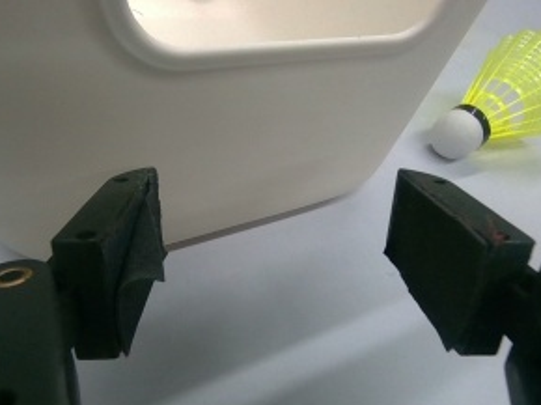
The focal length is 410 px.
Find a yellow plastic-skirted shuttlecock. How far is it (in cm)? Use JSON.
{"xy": [527, 97], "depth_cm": 21.8}
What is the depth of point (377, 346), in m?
0.150
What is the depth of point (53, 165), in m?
0.101
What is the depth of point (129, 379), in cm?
12.5
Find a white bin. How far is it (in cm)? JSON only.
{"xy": [254, 96], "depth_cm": 10.7}
